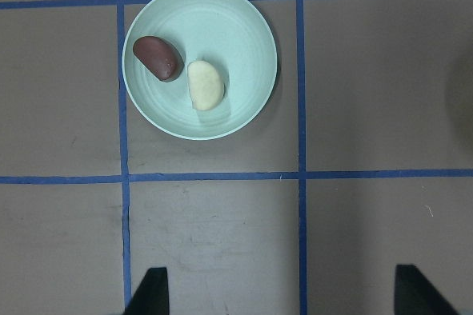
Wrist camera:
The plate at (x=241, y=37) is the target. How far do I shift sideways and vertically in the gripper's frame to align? left: 2.5 cm, then up: 16.1 cm
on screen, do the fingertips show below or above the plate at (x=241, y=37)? below
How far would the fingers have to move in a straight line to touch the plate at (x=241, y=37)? 38.9 cm
